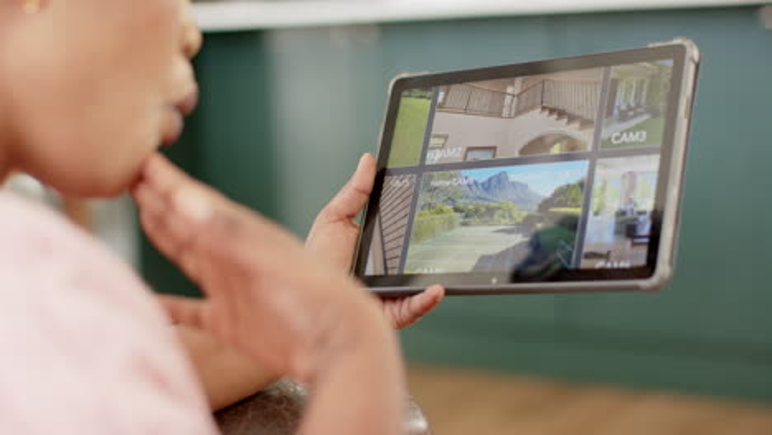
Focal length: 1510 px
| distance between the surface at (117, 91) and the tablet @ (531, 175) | 40.0 cm |
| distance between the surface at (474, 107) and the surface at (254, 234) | 40.9 cm |
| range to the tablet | 107.6 cm |
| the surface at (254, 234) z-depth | 73.6 cm |
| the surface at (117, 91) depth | 75.7 cm |
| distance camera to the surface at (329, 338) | 73.5 cm |
